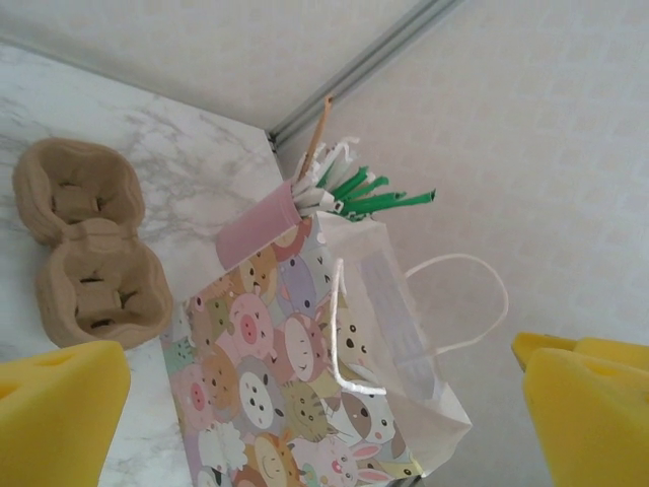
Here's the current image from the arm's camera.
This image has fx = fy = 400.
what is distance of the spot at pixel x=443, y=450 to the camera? It's 31.4 cm away.
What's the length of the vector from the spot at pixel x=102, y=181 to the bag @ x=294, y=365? My estimate is 29.5 cm.
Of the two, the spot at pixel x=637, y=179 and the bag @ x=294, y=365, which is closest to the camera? The bag @ x=294, y=365 is in front.
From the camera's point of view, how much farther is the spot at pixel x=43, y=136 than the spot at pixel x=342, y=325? 16.3 cm farther.
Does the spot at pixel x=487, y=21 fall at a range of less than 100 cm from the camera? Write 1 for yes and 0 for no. 1
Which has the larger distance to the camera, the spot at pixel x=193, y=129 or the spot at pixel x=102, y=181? It would be the spot at pixel x=193, y=129.
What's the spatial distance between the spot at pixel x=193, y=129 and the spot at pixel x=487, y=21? I get 52.6 cm.
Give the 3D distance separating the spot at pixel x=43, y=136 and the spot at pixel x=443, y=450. I'd say 53.3 cm.
